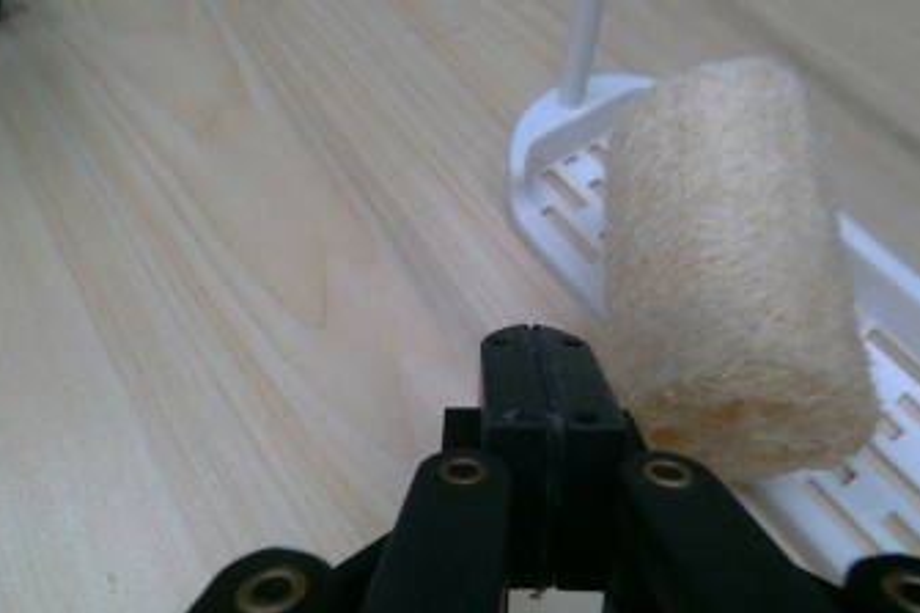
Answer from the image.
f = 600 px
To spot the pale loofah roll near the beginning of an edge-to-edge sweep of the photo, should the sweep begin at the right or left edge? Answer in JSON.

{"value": "right"}

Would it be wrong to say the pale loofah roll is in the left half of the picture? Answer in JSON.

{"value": "yes"}

